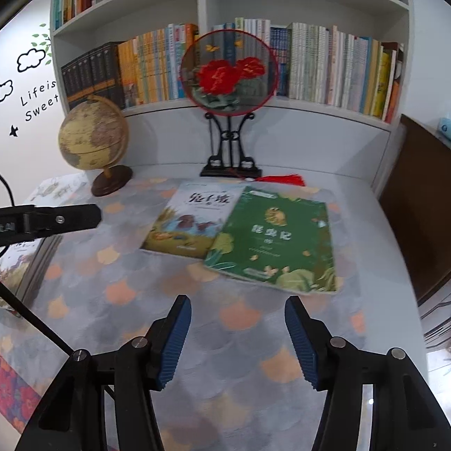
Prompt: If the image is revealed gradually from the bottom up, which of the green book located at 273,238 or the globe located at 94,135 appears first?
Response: The green book.

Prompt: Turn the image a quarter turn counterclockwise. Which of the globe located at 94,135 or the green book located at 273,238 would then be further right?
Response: The green book.

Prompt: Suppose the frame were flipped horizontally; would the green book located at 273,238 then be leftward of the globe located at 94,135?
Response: Yes.

